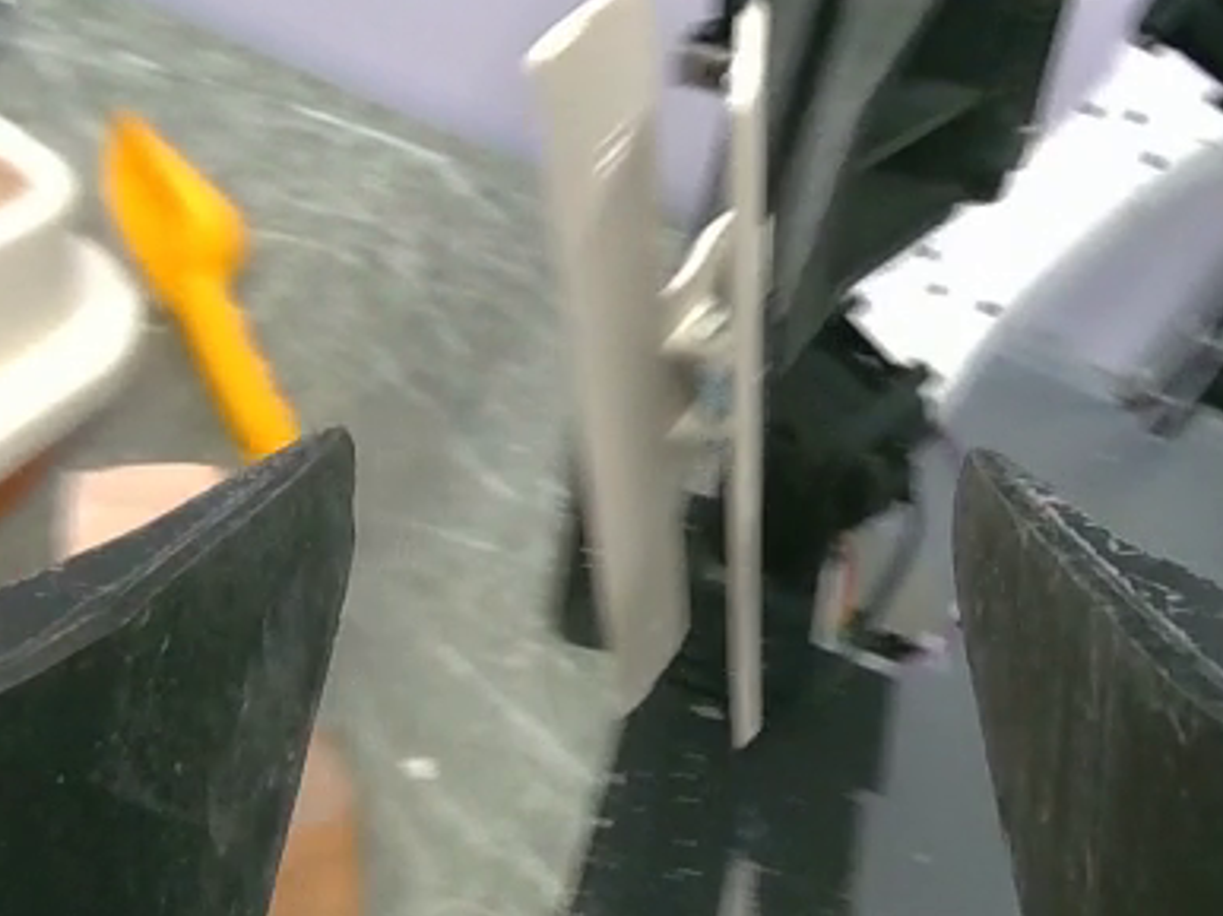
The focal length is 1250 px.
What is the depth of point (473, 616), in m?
0.559
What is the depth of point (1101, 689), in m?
0.095
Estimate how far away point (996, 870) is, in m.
0.556
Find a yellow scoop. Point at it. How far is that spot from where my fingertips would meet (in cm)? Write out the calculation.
Where the fingertips would meet: at (653, 470), depth ≈ 14.9 cm
Yellow scoop: at (182, 232), depth ≈ 60.8 cm
Ahead = object depth − fingertip depth = 60.8 − 14.9 = 45.9 cm
Right of the fingertips ≈ -25.0 cm
Down from the fingertips ≈ -6.1 cm
Total distance = √(ahead² + right² + down²) = √(45.9² + (-25.0)² + (-6.1)²) = 52.6 cm
